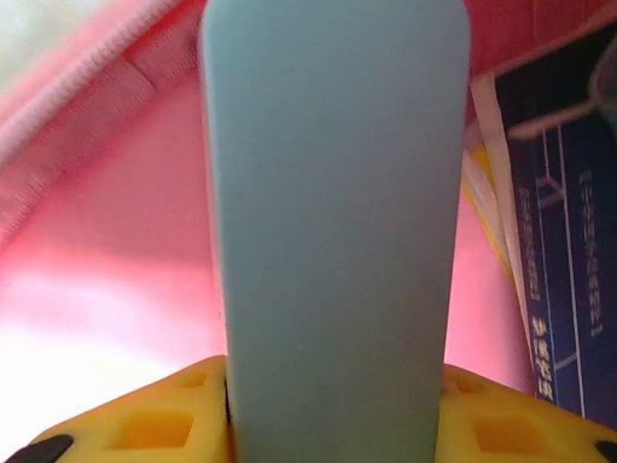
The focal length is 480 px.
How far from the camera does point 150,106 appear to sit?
14.0 cm

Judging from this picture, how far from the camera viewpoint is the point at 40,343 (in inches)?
5.66

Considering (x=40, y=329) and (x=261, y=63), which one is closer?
(x=261, y=63)

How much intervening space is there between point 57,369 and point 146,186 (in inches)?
2.42

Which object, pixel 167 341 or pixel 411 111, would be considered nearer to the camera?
pixel 411 111

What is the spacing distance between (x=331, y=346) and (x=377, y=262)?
1.4 centimetres

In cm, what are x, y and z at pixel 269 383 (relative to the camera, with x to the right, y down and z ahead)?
(-0.5, 2.2, 6.9)

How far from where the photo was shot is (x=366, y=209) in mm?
63

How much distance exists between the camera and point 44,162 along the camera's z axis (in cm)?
13.4

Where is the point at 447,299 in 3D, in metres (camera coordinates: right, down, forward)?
(0.020, 0.010, 0.067)

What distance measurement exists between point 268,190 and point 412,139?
0.020 meters

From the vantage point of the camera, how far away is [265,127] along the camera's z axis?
0.059 meters

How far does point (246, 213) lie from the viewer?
6.2 cm

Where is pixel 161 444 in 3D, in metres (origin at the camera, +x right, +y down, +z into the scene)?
(-0.021, 0.031, 0.070)

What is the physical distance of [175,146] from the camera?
0.469 feet

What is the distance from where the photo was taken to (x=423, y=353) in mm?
69

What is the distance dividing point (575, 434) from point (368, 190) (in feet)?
0.144

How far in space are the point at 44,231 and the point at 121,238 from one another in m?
0.021

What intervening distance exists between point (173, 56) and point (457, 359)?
0.444 ft

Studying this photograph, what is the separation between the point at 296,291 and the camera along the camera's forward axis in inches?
2.58

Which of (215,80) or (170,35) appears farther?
(170,35)
